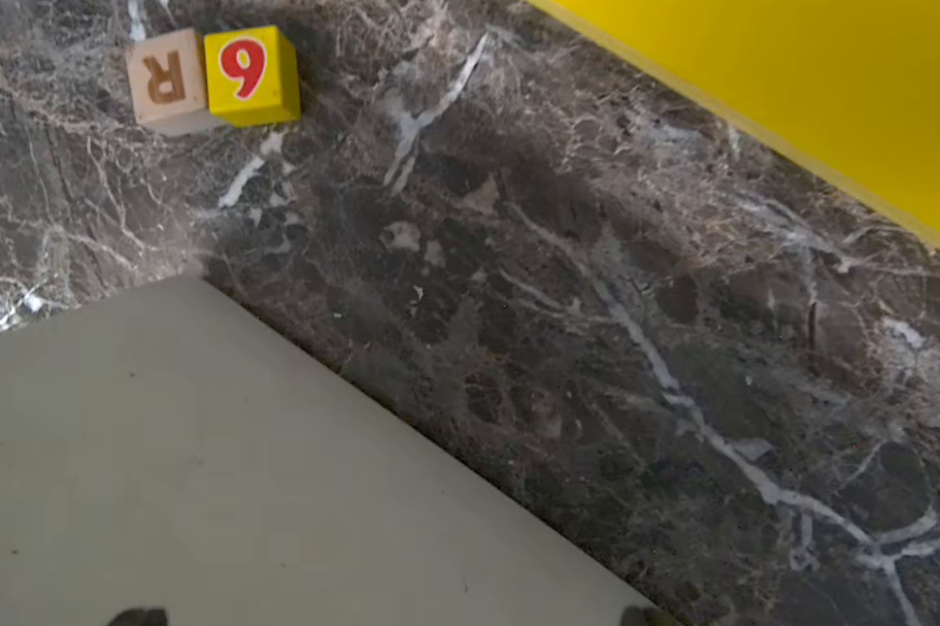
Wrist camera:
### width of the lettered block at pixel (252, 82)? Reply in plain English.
roughly 3.4cm

